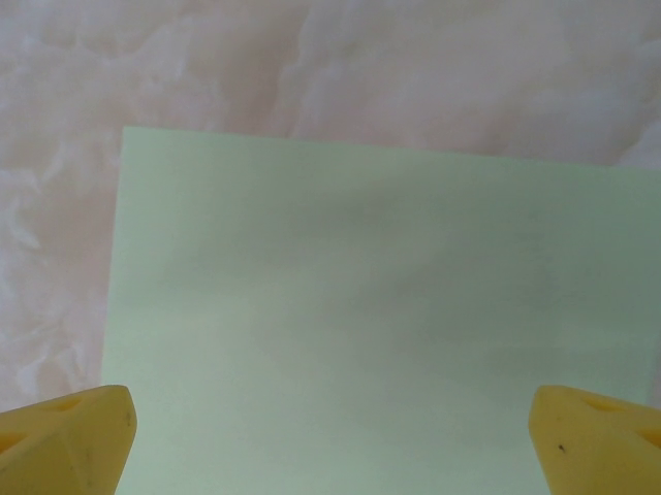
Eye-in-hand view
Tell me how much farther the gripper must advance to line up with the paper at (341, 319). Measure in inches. 1.7 inches.
